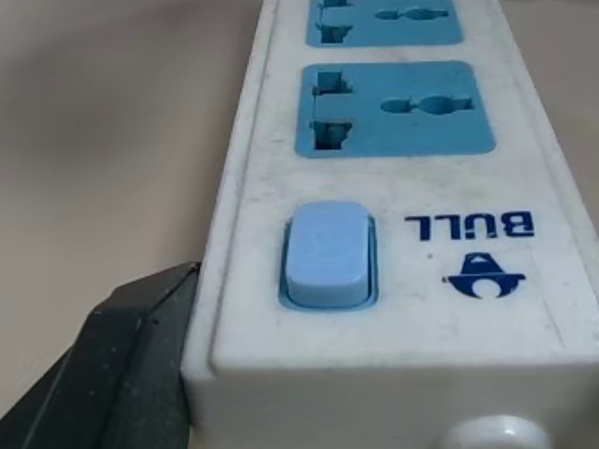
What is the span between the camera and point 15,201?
16.3 centimetres

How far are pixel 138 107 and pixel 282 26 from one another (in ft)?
0.172

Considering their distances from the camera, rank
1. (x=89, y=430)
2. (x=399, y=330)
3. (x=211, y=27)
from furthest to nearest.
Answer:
(x=211, y=27) → (x=399, y=330) → (x=89, y=430)

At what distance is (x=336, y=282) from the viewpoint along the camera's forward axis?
0.296ft

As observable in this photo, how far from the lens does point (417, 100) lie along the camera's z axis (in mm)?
131

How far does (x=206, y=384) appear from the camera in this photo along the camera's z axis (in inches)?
3.44

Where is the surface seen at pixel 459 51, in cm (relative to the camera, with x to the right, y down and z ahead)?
(3.3, -3.6, 14.7)

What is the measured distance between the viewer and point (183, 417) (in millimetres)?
89

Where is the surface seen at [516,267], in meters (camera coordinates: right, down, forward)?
(0.029, 0.006, 0.094)

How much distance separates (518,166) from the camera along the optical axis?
0.369 ft

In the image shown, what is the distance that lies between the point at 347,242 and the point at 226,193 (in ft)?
0.088

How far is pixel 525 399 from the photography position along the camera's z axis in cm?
8.6

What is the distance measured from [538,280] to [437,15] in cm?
9.0

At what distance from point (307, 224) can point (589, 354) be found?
0.040 metres

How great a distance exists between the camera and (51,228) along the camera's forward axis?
156mm

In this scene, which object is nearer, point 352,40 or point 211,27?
point 352,40

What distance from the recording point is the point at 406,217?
104 mm

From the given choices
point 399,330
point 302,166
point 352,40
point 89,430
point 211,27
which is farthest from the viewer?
point 211,27

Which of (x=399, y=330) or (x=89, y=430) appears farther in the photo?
(x=399, y=330)

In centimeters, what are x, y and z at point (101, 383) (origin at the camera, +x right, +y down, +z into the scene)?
(-1.9, 1.6, 7.1)

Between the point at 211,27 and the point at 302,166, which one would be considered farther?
the point at 211,27

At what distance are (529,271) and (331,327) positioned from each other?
0.028 meters

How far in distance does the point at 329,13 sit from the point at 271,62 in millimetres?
25
